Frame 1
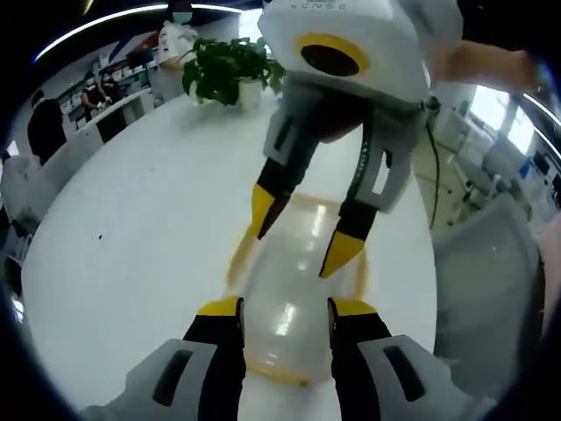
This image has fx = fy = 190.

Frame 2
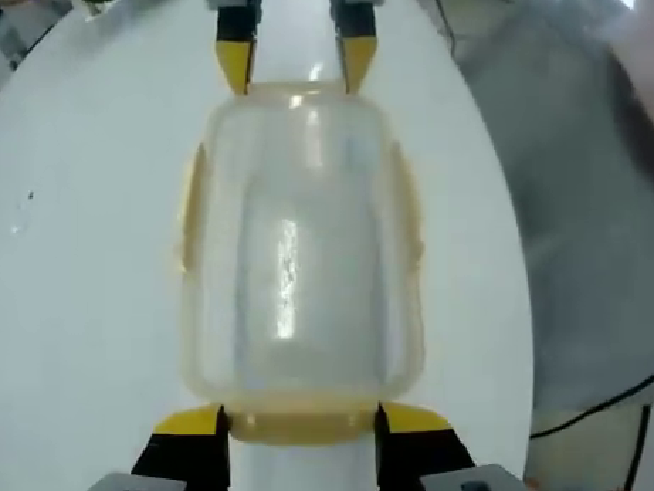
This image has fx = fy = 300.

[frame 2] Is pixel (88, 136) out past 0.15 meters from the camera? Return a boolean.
True
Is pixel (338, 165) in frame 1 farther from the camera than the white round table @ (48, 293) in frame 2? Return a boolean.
True
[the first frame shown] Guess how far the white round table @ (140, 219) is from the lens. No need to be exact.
0.26 meters.
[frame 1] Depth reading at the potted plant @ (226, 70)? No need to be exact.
0.40 meters.
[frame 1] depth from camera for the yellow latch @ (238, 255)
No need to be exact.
0.23 meters.
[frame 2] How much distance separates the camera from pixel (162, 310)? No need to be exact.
0.22 meters.
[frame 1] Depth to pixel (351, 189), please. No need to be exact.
0.11 meters.
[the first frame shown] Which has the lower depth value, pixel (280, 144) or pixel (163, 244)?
Pixel (280, 144).
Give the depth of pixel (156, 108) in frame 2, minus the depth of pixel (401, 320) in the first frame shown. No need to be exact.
0.13 meters.
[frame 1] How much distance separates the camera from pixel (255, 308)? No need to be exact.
0.19 meters.
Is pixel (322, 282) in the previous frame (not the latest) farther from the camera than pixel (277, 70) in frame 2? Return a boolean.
False
